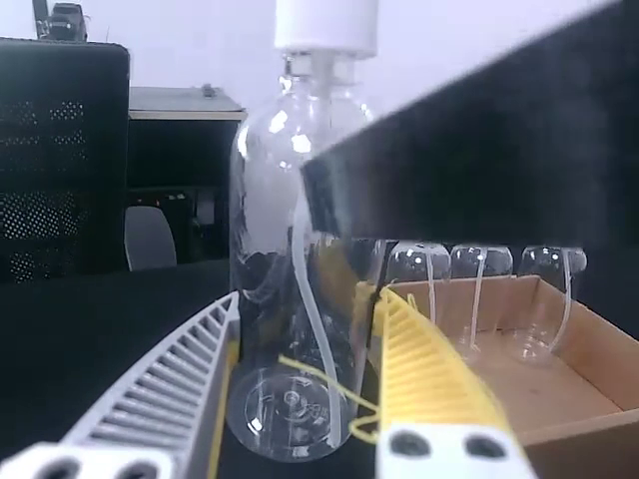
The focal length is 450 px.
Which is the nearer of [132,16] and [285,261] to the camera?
[285,261]

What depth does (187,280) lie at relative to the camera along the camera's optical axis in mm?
479

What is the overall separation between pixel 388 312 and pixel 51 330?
363 millimetres

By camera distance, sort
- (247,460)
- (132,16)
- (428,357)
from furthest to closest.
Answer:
(132,16) → (247,460) → (428,357)

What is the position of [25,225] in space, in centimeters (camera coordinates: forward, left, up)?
(70.3, 43.8, 1.3)

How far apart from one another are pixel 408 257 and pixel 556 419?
5.74 inches

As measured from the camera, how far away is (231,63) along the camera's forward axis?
181.7cm

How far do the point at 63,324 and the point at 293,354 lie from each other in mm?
348

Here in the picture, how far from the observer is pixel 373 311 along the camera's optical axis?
4.96 inches

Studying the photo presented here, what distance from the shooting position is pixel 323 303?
11.6cm

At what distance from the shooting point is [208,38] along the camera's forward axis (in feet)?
5.818

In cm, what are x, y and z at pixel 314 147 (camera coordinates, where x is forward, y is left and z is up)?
(10.5, -0.1, 2.0)

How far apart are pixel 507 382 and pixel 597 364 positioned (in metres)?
0.068

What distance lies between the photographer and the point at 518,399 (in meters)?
0.328

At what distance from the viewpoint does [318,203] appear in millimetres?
103

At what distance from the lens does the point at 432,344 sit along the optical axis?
0.107 metres

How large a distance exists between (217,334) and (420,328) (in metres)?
0.051

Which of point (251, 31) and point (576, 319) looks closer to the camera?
point (576, 319)

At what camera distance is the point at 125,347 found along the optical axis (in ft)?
1.229

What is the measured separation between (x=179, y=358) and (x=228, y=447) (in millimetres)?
204

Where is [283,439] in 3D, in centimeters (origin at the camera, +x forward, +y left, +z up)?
(12.8, 0.7, -5.8)

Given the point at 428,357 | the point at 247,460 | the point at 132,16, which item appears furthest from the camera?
the point at 132,16

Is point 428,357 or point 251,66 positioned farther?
point 251,66
